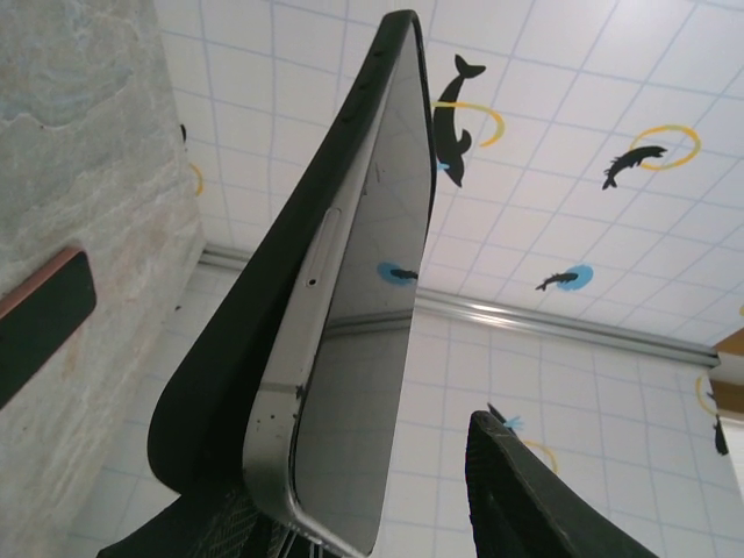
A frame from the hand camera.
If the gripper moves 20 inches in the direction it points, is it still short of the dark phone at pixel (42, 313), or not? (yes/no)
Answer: No.
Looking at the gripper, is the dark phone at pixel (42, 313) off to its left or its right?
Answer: Should be left.
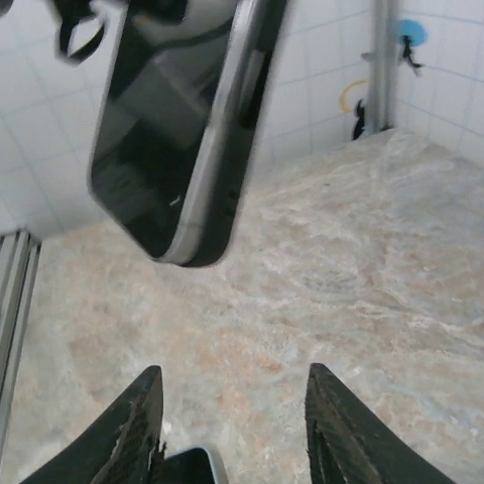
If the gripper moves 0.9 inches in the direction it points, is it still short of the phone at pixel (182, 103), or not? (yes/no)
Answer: Yes.
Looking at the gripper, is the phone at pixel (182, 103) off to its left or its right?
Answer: Should be left.
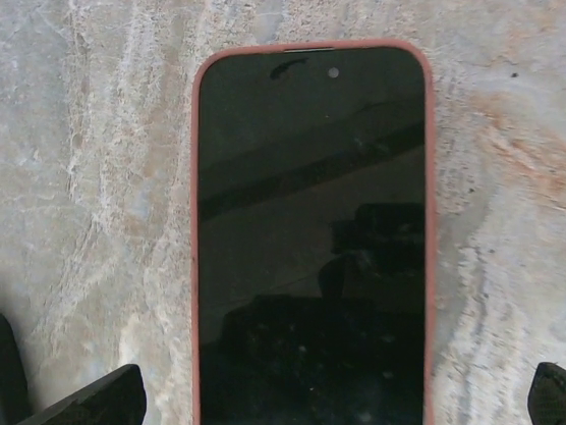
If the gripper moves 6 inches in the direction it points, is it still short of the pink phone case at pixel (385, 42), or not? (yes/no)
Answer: No.
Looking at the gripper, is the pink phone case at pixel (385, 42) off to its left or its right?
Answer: Should be right.
